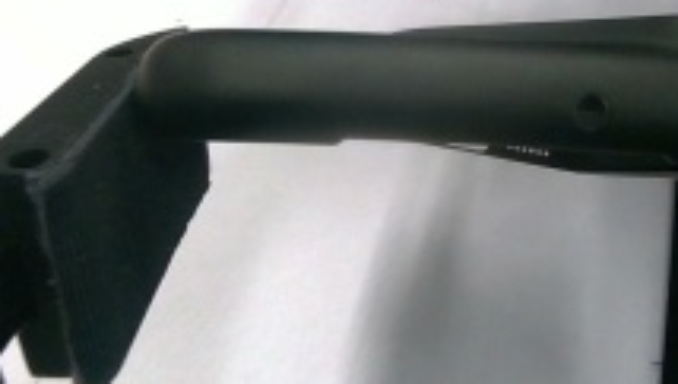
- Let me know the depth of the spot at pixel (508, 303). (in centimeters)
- Around 26.2 cm.
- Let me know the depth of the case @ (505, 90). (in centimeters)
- Around 7.5 cm.
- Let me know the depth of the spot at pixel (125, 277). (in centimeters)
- Around 9.0 cm.
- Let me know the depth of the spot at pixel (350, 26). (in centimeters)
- Around 32.9 cm.
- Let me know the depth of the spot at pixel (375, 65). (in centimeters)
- Around 7.9 cm.
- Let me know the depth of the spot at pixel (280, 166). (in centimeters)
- Around 28.5 cm.
